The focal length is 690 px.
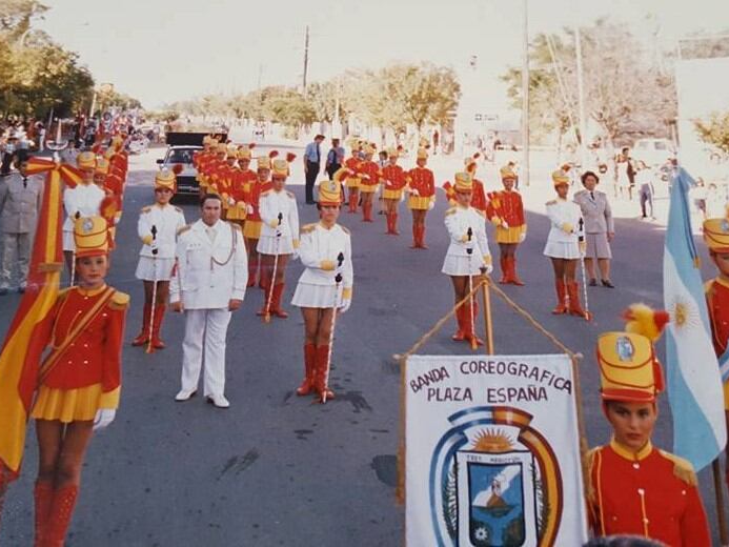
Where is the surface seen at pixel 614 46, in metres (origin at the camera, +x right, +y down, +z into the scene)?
(13.93, -12.61, 38.43)

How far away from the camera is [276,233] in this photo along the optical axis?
403 inches

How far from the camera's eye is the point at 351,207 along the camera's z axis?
70.5 ft

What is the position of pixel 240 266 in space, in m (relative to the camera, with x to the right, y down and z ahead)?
(-1.21, -0.07, 6.79)

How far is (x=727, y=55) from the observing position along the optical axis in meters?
42.4

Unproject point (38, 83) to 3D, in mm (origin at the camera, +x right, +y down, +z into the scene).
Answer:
(-15662, -9122, 33641)

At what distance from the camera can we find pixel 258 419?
20.6ft

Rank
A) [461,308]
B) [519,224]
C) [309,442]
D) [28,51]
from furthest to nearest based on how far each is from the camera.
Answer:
1. [28,51]
2. [519,224]
3. [461,308]
4. [309,442]

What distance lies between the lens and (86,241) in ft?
14.0

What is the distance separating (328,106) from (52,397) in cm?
7335

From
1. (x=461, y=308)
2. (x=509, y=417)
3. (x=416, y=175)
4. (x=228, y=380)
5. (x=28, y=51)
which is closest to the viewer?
(x=509, y=417)

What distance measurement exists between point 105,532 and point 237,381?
2952mm

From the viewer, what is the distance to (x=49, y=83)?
3631cm

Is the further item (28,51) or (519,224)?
(28,51)

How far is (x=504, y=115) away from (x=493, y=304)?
60445mm

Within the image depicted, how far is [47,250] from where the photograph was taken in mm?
4074

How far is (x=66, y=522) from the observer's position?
4004mm

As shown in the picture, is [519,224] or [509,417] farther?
[519,224]

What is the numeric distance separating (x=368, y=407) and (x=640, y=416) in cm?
394

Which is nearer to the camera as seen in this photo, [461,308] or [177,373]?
[177,373]

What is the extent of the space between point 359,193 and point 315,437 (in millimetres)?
17936

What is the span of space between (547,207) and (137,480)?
761cm

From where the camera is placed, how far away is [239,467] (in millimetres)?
5314
